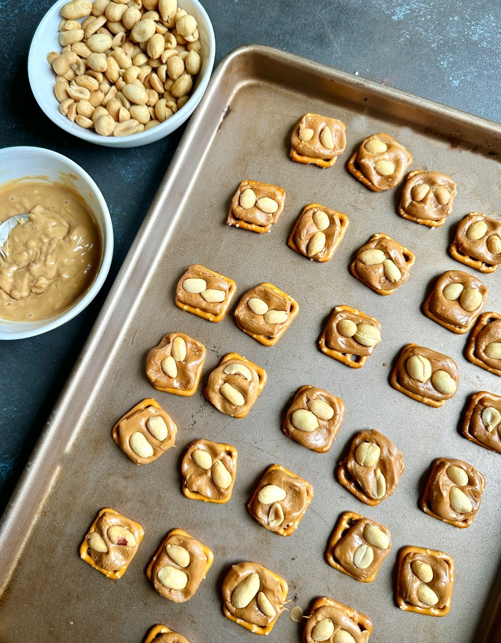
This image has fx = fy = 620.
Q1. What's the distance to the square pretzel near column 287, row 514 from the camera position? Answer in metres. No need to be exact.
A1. 0.26 metres

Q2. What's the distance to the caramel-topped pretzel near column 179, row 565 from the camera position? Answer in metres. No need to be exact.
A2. 0.26 metres

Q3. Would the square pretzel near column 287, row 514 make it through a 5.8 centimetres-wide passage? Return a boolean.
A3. True

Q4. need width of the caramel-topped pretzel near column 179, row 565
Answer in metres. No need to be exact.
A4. 0.03 metres

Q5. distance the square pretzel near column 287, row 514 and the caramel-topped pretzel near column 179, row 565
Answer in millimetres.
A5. 51 millimetres

